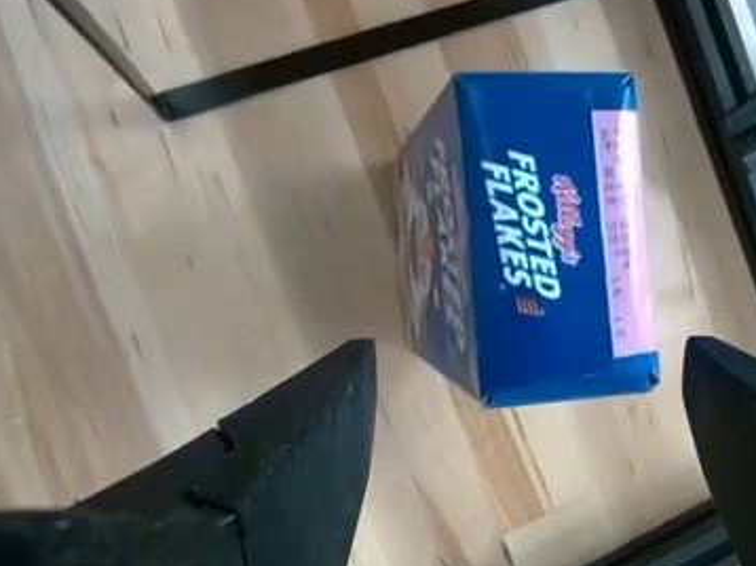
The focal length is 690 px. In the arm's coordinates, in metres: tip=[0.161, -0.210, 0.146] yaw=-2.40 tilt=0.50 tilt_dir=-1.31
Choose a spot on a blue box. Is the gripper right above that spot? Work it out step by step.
Blue box: at (524, 248)
Going straight down, the gripper lands at: (480, 349)
Offset right in the picture ≈ 0.009 m
Offset up in the picture ≈ 0.022 m
Picture right, in the arm's axes = (cos(yaw), sin(yaw)) = (cos(-2.40), sin(-2.40)) = (-0.737, -0.675)
Picture up, in the arm's axes = (-sin(yaw), cos(yaw)) = (0.675, -0.737)
Move = offset right * picture right + offset up * picture up = 0.009 * (-0.737, -0.675) + 0.022 * (0.675, -0.737) = (0.008, -0.022) m
Goal = tip + move = (0.161, -0.210) + (0.008, -0.022) = (0.169, -0.232) m
Length of the move = sqrt(0.008^2 + (-0.022)^2) = 0.023 m
Lined up (within 0.02 m)? 0.023 >= 0.02, so no
